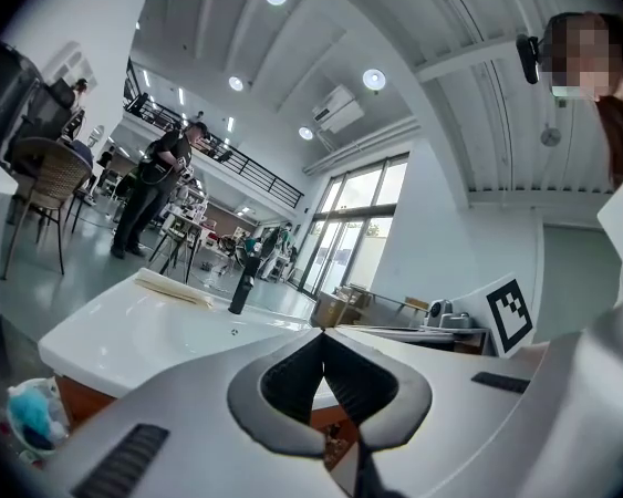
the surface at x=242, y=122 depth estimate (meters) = 5.005
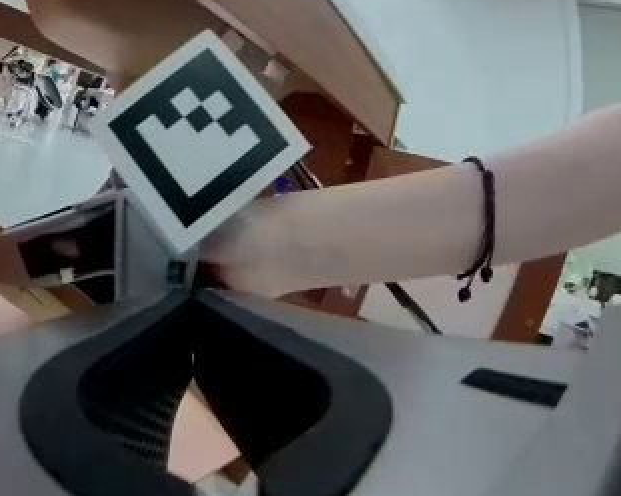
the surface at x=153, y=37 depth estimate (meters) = 0.181
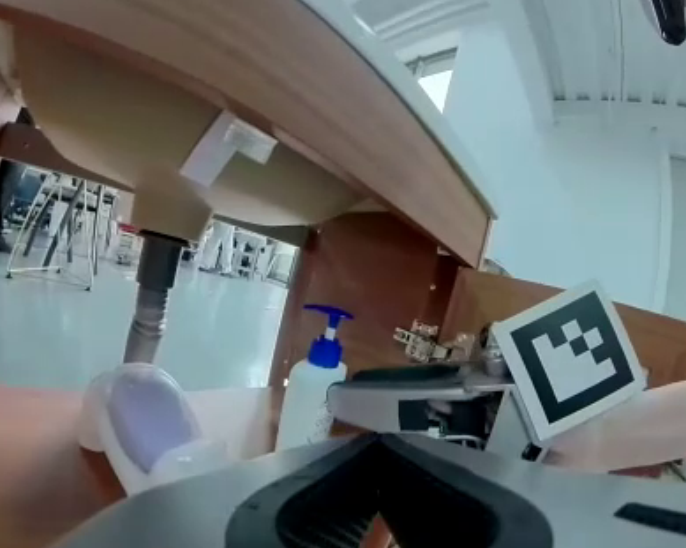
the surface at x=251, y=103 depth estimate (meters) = 0.107
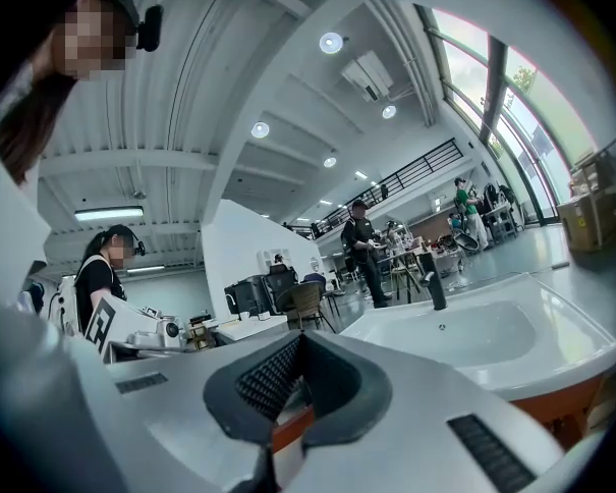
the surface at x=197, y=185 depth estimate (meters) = 2.052
